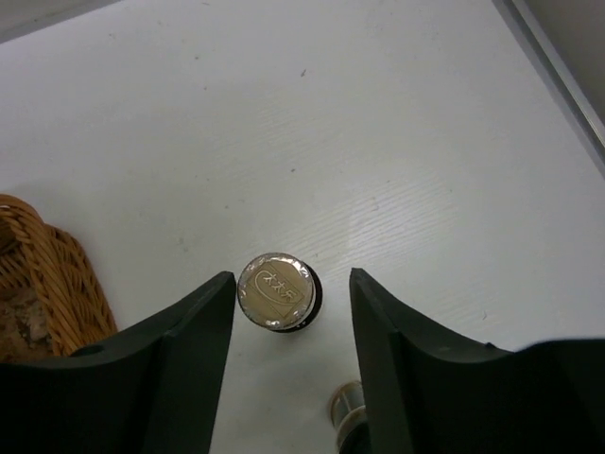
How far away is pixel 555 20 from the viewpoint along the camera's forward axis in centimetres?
33.8

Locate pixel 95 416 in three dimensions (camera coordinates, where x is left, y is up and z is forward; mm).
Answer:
(32, -28, 56)

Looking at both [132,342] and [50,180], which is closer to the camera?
[132,342]

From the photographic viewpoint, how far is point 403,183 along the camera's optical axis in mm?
301

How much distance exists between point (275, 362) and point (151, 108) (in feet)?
0.77

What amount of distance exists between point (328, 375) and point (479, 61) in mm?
294

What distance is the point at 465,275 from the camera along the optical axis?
28.4 centimetres

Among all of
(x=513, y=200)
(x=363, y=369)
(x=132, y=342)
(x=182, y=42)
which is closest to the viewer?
(x=132, y=342)

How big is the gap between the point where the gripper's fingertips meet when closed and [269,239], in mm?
146

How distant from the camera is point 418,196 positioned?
298 millimetres

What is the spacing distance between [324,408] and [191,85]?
0.931 ft

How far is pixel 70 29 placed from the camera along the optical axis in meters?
0.34

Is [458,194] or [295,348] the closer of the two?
[295,348]

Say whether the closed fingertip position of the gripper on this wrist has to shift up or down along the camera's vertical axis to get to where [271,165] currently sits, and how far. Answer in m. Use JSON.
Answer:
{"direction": "up", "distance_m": 0.073}

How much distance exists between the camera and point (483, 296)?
0.28 metres

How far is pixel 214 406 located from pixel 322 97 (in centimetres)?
26.7

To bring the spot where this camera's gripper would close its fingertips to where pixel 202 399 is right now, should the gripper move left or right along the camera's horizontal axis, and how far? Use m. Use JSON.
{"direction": "left", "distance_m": 0.024}

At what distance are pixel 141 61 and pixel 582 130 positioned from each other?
38.8cm

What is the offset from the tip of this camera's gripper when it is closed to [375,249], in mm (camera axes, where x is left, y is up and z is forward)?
(-61, 4, 141)

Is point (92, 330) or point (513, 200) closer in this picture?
point (92, 330)

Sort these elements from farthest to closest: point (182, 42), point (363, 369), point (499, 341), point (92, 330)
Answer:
point (182, 42) → point (499, 341) → point (92, 330) → point (363, 369)

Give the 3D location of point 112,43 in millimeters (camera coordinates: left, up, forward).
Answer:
(174, 169, 333)

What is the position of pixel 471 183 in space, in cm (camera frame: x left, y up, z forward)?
(-13.6, 3.8, 30.1)

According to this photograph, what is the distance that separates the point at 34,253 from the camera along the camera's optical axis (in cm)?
23.0

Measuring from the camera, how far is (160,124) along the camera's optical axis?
31.5cm

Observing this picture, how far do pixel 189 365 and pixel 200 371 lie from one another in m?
0.01

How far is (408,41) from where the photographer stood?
1.081 feet
